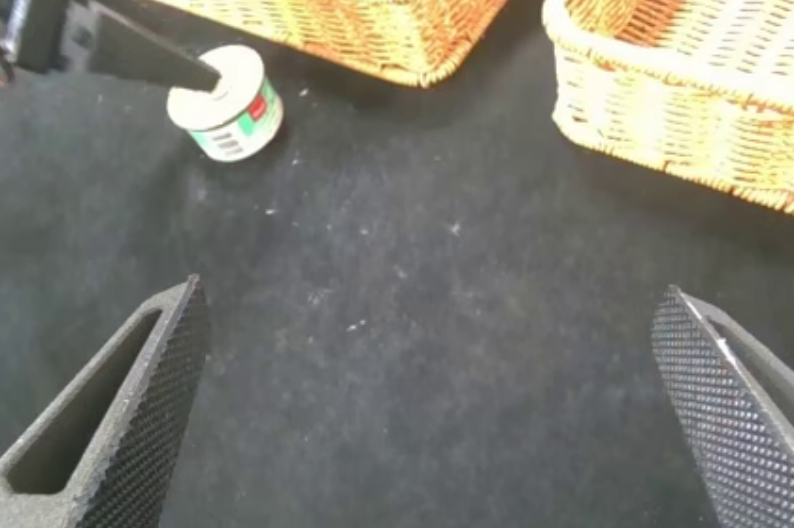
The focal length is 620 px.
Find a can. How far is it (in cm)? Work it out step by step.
Pixel: (231, 117)
Edge pixels: (195, 141), (263, 69)
Apparent size = √((263 − 195)² + (141 − 69)²) = 99 px
True size ≈ 6.0 cm
Distance from the camera = focal length × true size ÷ apparent size = 620 × 6.0 ÷ 99 = 37.6 cm
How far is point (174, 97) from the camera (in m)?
0.391
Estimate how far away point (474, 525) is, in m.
0.268
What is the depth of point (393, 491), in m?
0.286
